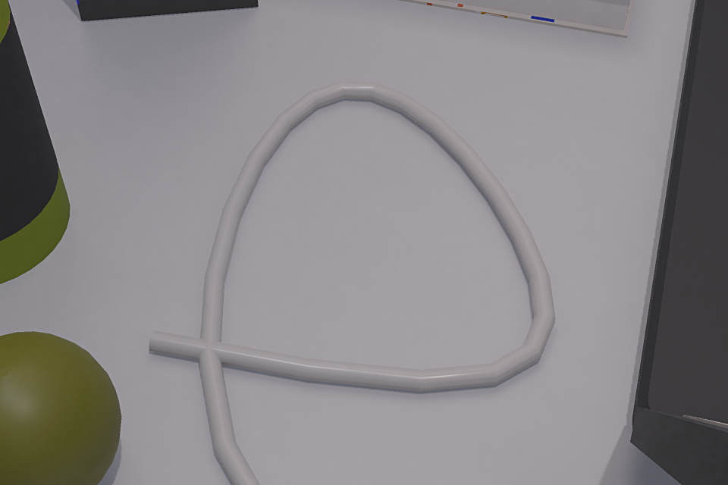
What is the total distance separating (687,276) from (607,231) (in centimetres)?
3.1

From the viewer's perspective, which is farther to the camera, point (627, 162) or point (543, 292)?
point (627, 162)

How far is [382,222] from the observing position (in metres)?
0.315

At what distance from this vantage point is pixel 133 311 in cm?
29.8

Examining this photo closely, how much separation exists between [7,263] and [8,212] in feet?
0.056

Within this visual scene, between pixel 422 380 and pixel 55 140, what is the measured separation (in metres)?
0.133

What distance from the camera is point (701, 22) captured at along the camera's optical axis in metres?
0.348

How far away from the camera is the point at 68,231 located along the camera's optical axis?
31.5cm

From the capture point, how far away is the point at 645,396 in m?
0.265

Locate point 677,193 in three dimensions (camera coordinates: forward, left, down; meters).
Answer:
(0.304, -0.081, -0.013)

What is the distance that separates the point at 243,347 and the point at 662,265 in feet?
0.341

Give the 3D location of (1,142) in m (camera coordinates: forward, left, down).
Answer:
(0.275, 0.084, -0.023)

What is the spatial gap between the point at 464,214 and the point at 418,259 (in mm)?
20

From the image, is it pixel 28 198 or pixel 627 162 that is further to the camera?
pixel 627 162

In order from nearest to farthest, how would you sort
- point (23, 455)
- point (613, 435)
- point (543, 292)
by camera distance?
1. point (23, 455)
2. point (613, 435)
3. point (543, 292)

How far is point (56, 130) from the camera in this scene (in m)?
0.340

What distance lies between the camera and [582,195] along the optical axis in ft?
1.050

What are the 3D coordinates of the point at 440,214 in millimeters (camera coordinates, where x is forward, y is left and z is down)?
(317, -20, -8)

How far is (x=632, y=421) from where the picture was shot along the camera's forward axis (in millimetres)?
274

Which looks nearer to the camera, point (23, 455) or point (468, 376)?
point (23, 455)

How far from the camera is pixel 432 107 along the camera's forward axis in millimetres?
344

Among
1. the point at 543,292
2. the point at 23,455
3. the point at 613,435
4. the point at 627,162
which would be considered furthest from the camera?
the point at 627,162

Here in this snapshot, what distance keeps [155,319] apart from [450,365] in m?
0.074
